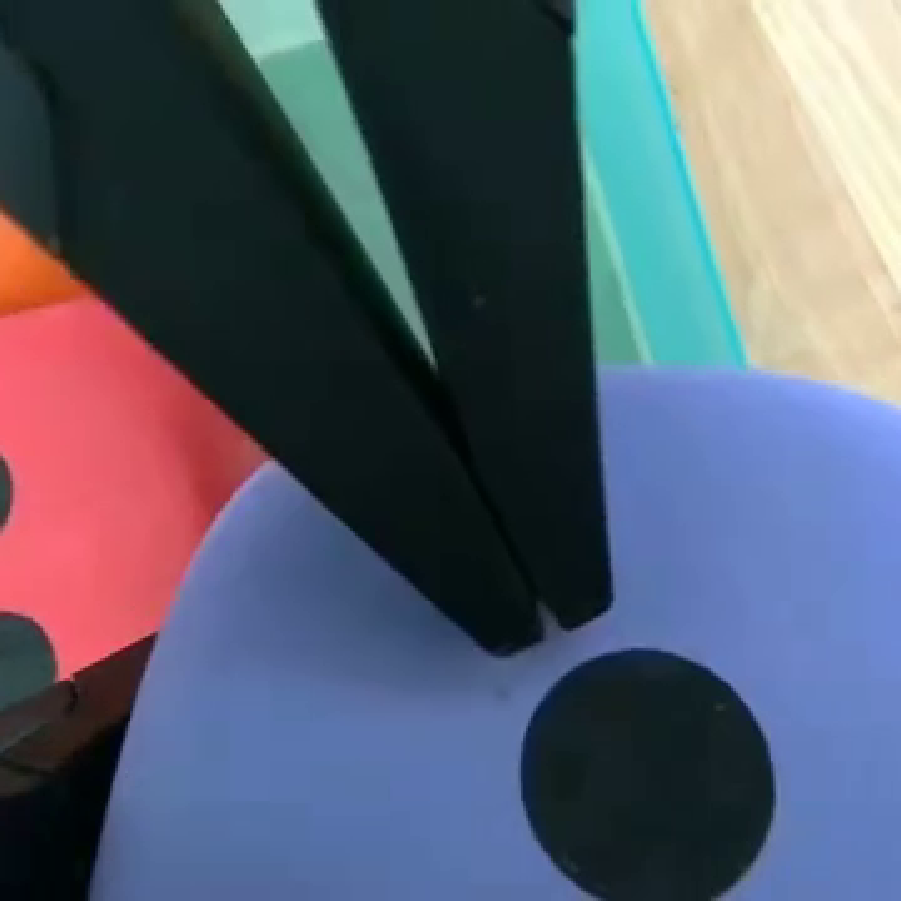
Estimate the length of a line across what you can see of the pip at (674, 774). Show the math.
Real size ≈ 2.0 cm
Endpoints: (521, 774), (772, 774)
Size in pixels = 772 - 521 = 251 px
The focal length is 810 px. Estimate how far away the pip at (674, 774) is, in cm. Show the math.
Distance = focal length · real size / size in pixels = 810 · 2.0 / 251 = 6.5 cm
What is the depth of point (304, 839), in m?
0.063
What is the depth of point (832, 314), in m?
0.196
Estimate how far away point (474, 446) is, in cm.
5.4
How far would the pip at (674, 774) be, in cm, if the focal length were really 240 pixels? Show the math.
Distance = focal length · real size / size in pixels = 240 · 2.0 / 251 = 1.9 cm
